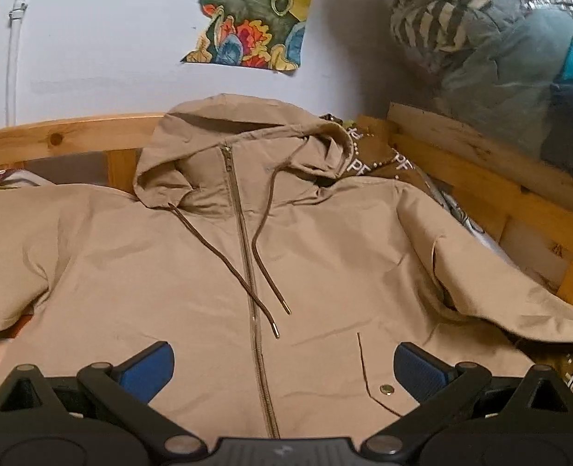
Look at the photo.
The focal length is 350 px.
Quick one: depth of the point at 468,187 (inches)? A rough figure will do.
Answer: It's 21 in away.
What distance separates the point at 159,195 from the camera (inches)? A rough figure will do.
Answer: I'd say 18 in.
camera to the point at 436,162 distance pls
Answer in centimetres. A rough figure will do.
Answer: Close to 60 cm.
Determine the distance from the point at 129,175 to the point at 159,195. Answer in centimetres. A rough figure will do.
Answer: Looks like 10 cm.
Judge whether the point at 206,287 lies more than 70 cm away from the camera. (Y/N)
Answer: N
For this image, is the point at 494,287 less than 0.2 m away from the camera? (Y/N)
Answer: N
